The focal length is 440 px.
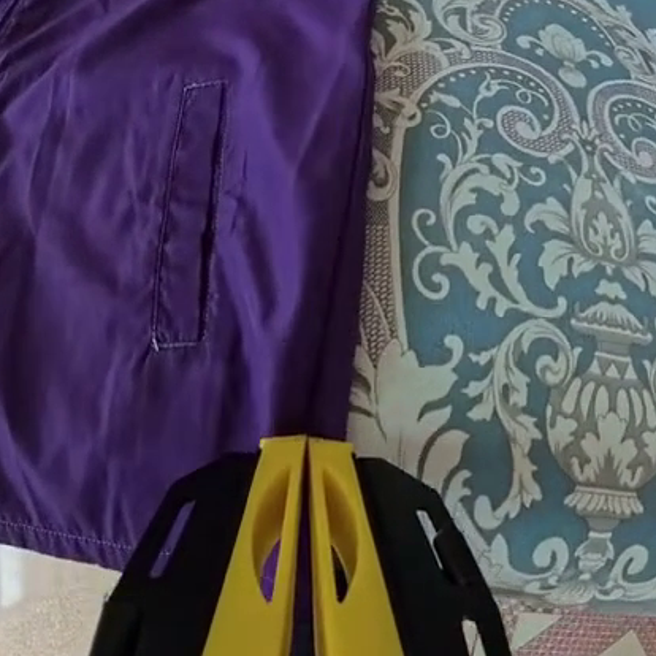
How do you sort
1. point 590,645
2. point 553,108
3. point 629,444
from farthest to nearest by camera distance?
1. point 590,645
2. point 553,108
3. point 629,444

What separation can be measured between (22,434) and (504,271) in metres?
0.254

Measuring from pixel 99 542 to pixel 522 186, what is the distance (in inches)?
11.14

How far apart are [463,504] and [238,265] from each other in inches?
5.84

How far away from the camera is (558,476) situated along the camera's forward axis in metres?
0.170

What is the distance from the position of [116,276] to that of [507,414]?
0.658 feet

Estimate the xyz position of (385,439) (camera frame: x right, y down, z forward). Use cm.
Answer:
(2.5, 4.6, 18.3)

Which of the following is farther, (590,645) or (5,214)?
(590,645)

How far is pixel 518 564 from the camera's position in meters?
0.167

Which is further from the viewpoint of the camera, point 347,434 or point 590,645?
point 590,645

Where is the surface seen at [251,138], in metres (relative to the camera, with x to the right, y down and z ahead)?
(-0.039, -0.102, 0.230)

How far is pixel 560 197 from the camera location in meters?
0.208

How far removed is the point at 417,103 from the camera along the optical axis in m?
0.231

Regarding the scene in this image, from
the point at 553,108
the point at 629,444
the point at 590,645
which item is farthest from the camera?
the point at 590,645

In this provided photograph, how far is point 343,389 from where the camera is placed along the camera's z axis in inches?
7.50

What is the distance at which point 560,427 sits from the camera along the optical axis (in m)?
0.177

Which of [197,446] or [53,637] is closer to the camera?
[197,446]

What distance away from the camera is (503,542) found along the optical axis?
0.547 feet

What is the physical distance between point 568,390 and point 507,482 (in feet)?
0.164

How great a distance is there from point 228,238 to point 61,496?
0.515 ft

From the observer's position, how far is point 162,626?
5.8cm

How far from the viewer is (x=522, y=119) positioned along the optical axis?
22.3 centimetres

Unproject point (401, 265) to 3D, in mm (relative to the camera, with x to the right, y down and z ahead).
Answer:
(33, -29, 206)
